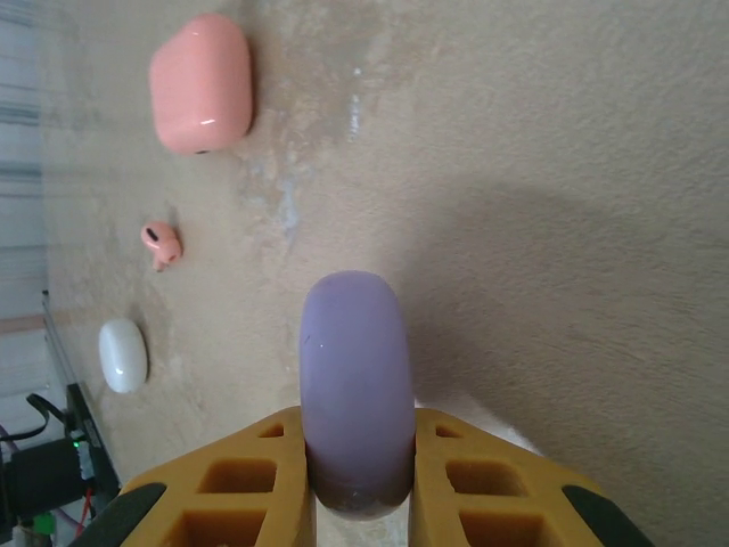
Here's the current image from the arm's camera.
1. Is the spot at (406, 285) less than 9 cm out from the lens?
no
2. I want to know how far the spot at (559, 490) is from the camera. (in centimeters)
around 6.3 cm
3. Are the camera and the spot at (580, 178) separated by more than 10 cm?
no
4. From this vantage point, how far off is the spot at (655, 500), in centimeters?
around 7.8 cm
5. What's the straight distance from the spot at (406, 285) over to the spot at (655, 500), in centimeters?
around 6.7 cm
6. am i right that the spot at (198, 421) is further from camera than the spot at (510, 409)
yes
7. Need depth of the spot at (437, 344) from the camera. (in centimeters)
around 11.1 cm
